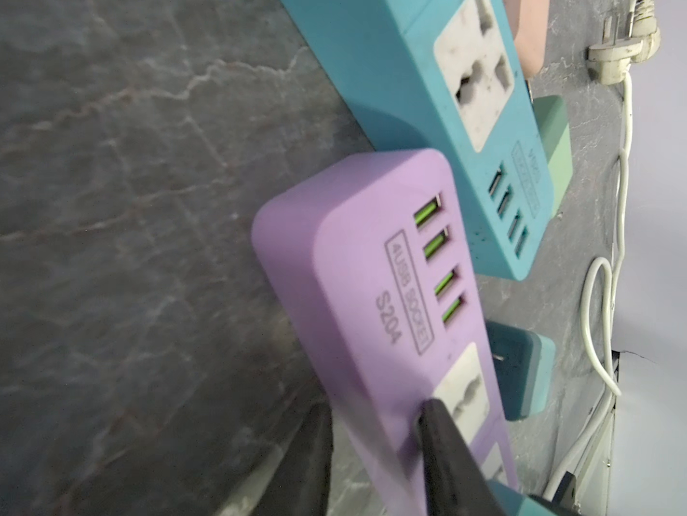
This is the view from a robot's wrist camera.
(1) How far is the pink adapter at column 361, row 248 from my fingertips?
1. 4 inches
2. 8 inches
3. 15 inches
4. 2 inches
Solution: 4
